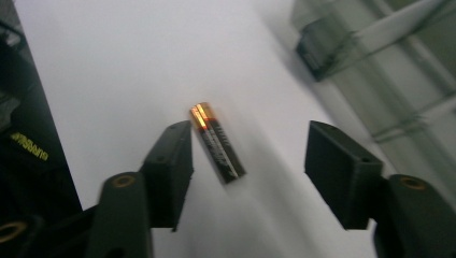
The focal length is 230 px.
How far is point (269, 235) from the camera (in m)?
0.131
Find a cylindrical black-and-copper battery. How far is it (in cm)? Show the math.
Position in the image: (218, 146)
Endpoints: (197, 104), (235, 179)
Span in the image = √((235 − 197)² + (179 − 104)²) = 84 px
True span ≈ 4.9 cm
Distance = focal length × true span ÷ span in the image = 230 × 4.9 ÷ 84 = 13.4 cm
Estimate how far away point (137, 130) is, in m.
0.152
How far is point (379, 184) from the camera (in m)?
0.067
